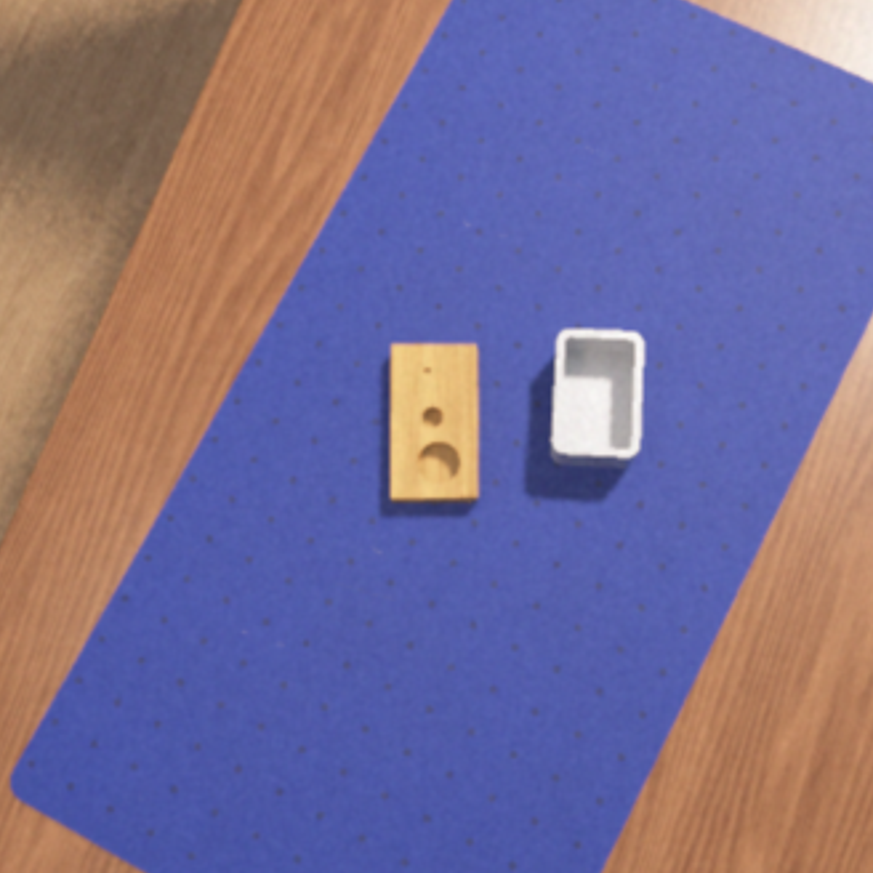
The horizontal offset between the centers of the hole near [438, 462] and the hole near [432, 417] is 2.7 centimeters.
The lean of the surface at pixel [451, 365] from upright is 90°.
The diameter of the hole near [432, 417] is 1.3 centimeters.
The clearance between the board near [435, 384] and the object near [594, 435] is 4.3 centimeters.
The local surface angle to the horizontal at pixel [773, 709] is 0°.
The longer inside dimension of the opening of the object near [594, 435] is 6.6 centimeters.
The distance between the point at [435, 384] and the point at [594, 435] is 9.9 centimeters.
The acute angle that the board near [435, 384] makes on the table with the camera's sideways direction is 90°.
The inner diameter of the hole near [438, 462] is 2.5 centimeters.
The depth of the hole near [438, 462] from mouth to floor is 1.2 centimeters.
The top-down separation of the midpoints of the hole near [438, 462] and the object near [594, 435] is 9.9 centimeters.
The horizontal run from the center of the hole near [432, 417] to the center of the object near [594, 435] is 9.7 centimeters.
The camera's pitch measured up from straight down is 13°.
